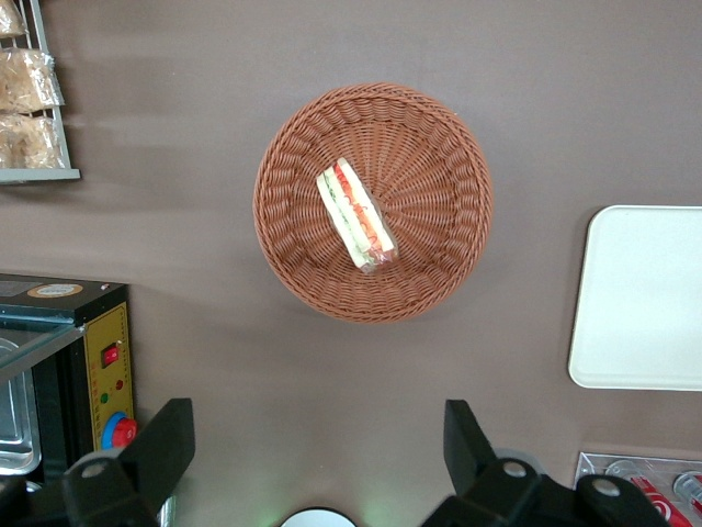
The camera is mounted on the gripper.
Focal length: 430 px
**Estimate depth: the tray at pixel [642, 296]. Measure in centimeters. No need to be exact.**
59 centimetres

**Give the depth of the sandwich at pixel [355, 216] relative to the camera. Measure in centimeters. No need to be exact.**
48 centimetres

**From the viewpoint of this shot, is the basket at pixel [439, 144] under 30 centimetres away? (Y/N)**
N

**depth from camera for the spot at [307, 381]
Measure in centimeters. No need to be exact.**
64 centimetres

